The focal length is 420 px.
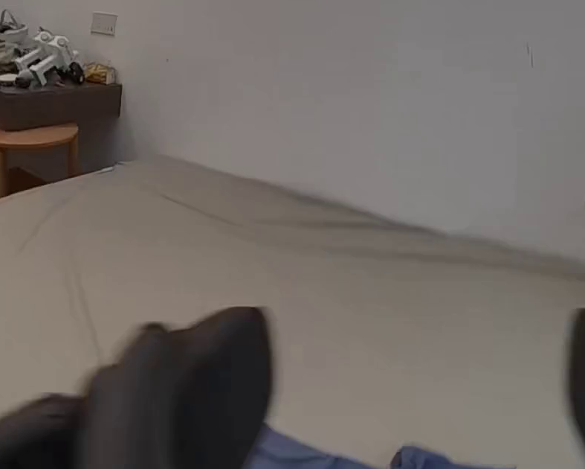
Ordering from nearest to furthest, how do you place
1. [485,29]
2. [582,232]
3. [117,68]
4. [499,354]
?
1. [499,354]
2. [485,29]
3. [582,232]
4. [117,68]

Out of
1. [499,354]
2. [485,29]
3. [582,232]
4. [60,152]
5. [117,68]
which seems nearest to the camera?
[499,354]

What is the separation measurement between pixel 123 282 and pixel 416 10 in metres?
1.155

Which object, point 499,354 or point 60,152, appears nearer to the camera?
point 499,354

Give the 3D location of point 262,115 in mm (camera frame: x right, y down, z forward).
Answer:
(-122, -430, 1527)

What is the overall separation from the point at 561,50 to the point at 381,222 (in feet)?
2.753

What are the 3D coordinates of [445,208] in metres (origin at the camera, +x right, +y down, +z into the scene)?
(0.517, -0.078, 1.371)

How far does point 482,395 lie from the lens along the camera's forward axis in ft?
2.333

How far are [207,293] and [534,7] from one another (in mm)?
1244

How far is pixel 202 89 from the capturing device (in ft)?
5.248

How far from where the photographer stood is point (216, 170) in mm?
1677

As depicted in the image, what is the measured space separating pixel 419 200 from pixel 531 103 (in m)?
0.505

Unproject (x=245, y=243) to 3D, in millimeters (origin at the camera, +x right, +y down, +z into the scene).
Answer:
(-131, 26, 1195)

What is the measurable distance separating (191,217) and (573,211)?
123.8 centimetres

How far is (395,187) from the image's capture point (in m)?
1.418

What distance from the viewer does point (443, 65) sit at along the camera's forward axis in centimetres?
120.5

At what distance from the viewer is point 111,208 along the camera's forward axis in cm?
125.2

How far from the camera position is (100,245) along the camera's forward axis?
3.462 feet

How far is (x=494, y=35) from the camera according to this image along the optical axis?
43.39 inches

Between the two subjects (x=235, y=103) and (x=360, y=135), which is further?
(x=235, y=103)

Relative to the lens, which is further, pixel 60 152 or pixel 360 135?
pixel 60 152

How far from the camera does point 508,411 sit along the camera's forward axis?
66.9 cm

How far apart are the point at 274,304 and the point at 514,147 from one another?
0.899 metres
